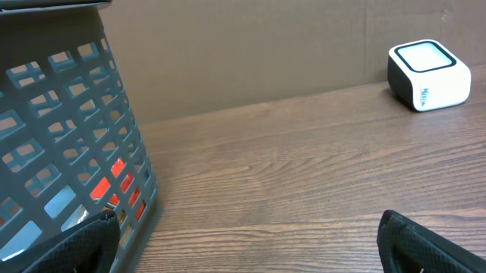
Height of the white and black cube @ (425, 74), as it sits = 8.8 centimetres
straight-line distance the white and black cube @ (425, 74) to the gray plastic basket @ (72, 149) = 50.3 centimetres
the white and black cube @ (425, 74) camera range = 40.6 centimetres
